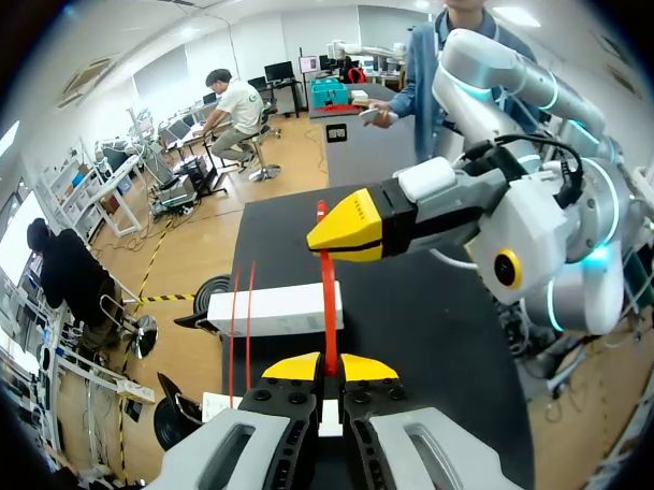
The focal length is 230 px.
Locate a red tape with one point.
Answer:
(329, 303)

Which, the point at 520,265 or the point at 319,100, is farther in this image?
the point at 319,100

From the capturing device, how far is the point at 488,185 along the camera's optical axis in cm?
10.6

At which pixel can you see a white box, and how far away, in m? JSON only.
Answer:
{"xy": [276, 307], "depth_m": 0.412}

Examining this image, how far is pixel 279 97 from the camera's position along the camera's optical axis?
152.45 inches

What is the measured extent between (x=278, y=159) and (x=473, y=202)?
293.7 centimetres

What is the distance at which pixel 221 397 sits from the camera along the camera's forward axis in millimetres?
299

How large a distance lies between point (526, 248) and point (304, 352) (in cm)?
45.8

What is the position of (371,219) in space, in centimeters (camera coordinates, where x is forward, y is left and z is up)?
(12.3, -2.4, 1.4)

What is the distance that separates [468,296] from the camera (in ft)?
1.616

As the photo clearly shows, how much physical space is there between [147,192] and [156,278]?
1716mm

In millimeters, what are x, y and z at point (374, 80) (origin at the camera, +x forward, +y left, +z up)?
(3664, -920, 3372)

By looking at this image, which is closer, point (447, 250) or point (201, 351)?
point (447, 250)

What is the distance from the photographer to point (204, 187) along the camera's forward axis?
240.1 cm

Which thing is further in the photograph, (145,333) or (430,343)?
(145,333)

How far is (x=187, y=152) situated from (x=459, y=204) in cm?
477.7

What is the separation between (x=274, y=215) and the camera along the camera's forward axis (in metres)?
0.765

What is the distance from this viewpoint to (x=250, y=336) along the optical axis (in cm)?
48.4

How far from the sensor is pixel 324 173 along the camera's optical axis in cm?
242.2
